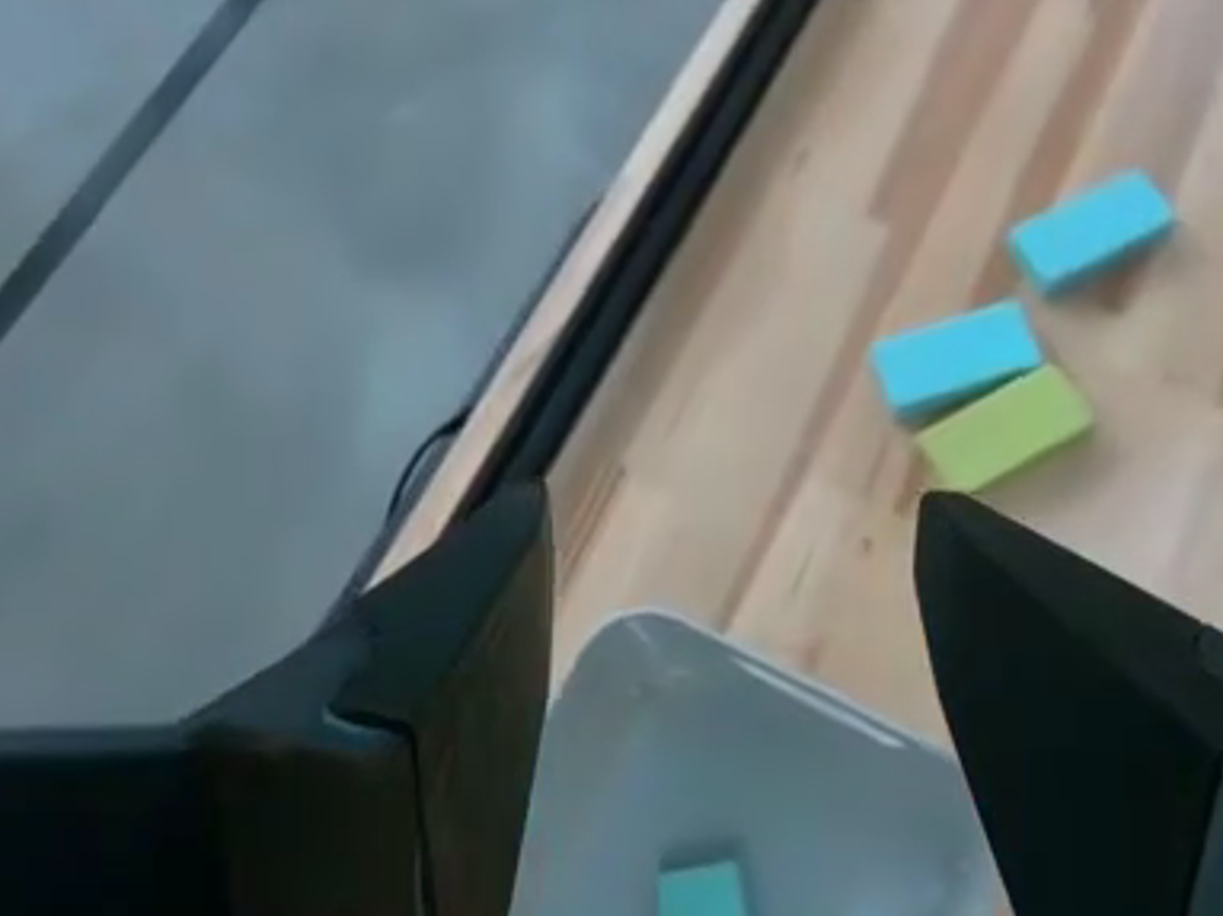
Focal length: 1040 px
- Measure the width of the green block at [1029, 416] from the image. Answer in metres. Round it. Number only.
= 0.03
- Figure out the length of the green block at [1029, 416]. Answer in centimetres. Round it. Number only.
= 6
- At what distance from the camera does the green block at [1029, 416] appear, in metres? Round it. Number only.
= 0.39
